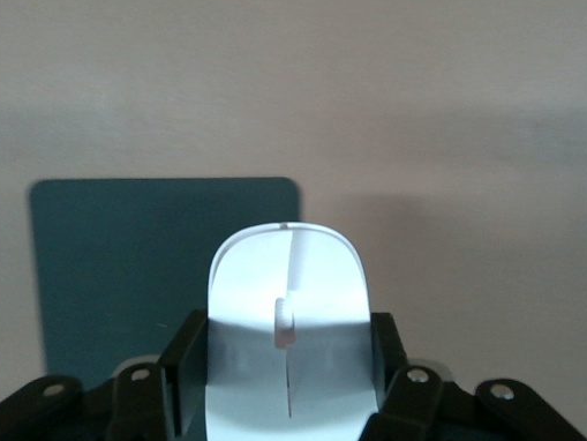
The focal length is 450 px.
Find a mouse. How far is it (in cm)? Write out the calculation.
Position in the image: (288, 343)
Endpoints: (208, 337), (370, 337)
Apparent size = 370 - 208 = 162 px
True size ≈ 5.3 cm
Distance = focal length · true size / apparent size = 450 · 5.3 / 162 = 14.7 cm
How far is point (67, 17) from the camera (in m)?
0.249
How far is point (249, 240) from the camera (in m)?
0.149
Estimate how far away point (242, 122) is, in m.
0.254
